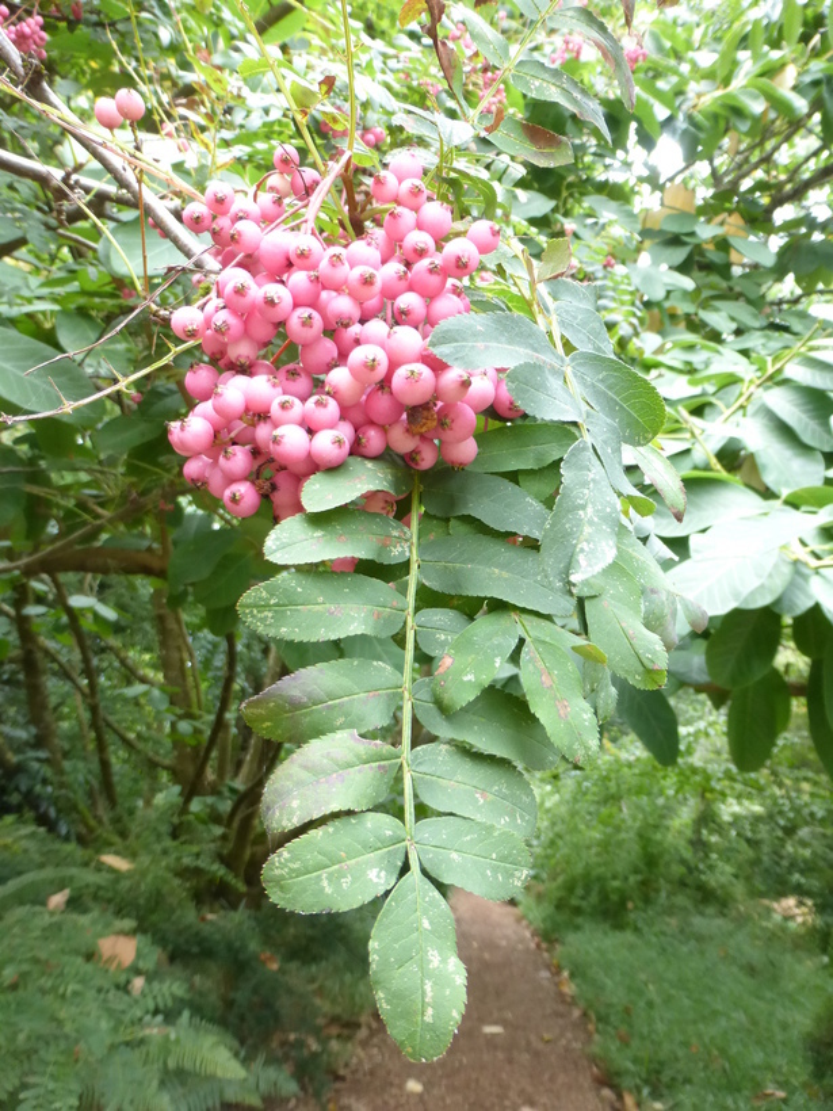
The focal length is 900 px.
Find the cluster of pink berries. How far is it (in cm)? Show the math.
Position in the image: (327, 339)
Edges: (226, 507), (421, 163)
Apparent size = √((421 − 226)² + (507 − 163)²) = 395 px
Actual size ≈ 10.1 cm
Depth = focal length × actual size ÷ apparent size = 900 × 10.1 ÷ 395 = 23.0 cm
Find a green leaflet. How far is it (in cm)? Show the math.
Position in the image: (417, 969)
Edges: (409, 873), (425, 1060)
Apparent size = √((425 − 409)² + (1060 − 873)²) = 188 px
Actual size ≈ 3.6 cm
Depth = focal length × actual size ÷ apparent size = 900 × 3.6 ÷ 188 = 17.2 cm
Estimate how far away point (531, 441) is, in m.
0.234
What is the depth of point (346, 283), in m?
0.228
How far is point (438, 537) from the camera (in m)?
0.231
